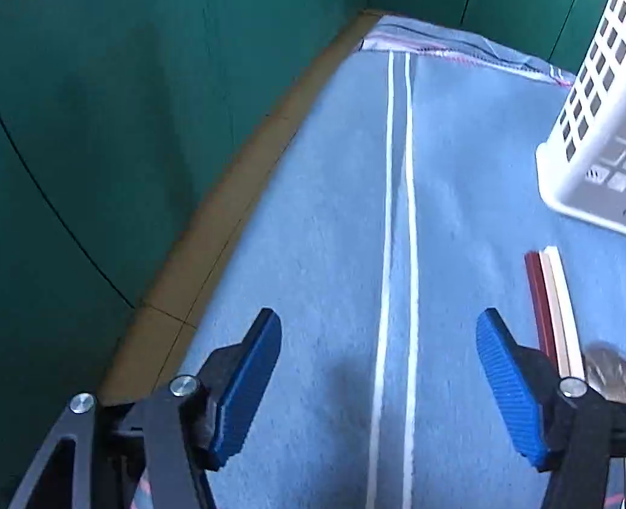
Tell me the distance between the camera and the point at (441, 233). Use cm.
18.4 cm
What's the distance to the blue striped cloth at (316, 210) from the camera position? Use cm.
19.1 cm
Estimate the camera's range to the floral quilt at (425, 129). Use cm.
no floral quilt in this image
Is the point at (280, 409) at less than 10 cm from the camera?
nope
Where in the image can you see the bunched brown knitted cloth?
bunched brown knitted cloth not visible
